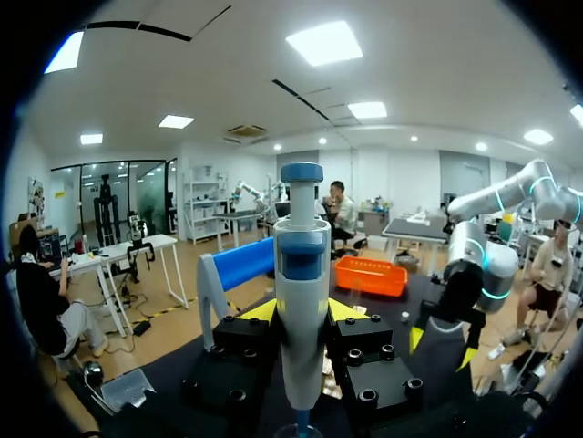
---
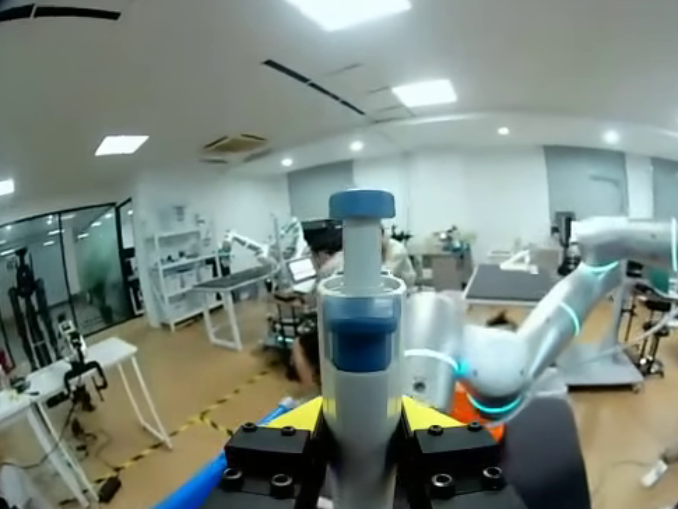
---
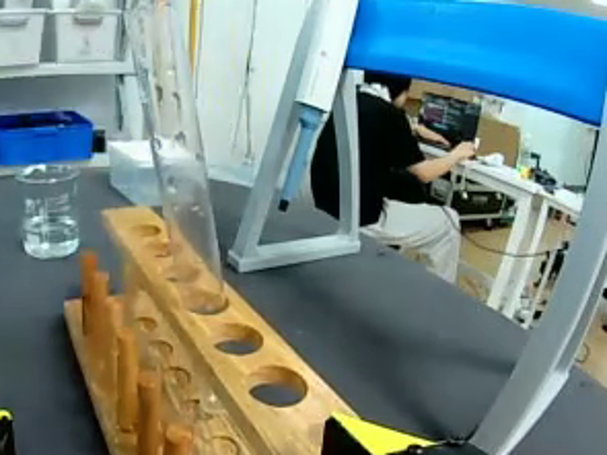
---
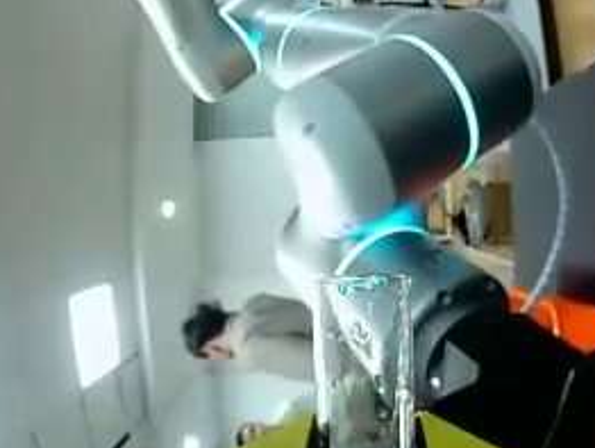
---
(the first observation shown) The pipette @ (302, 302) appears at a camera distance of 0.07 metres.
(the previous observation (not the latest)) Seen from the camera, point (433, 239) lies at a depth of 1.76 metres.
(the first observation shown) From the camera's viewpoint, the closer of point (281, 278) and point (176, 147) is point (281, 278).
